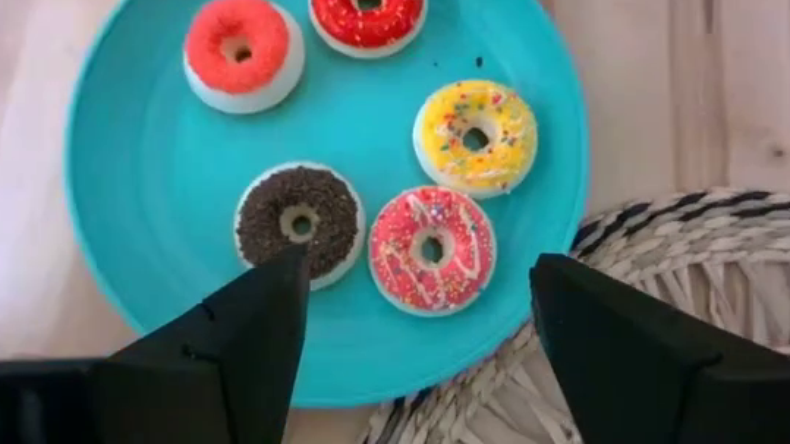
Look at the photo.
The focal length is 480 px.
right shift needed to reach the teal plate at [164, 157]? no
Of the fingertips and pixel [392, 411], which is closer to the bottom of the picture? pixel [392, 411]
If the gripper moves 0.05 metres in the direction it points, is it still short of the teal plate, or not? yes
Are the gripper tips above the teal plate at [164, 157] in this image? no
